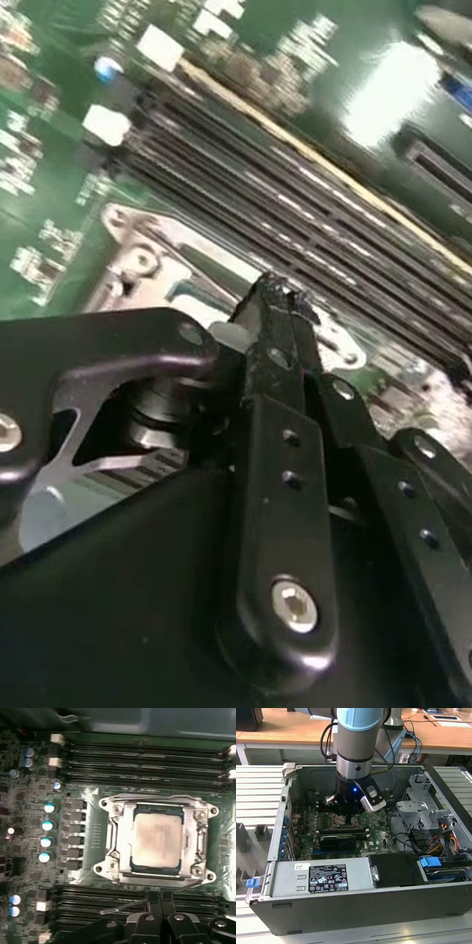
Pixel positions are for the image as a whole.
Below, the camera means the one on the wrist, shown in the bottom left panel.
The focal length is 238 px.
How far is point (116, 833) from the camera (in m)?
0.198
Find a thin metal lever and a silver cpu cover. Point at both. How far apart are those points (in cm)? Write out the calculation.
Thin metal lever: at (121, 906), depth ~ 19.3 cm
Silver cpu cover: at (124, 844), depth ~ 19.6 cm
Gap across the image ~ 5.1 cm
Depth gap = 19.6 - 19.3 = 0.3 cm
Distance = sqrt(gap across the image**2 + depth gap**2) = sqrt(5.1**2 + 0.3**2) = 5.1 cm
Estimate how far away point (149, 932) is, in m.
0.094
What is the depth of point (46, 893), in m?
0.182
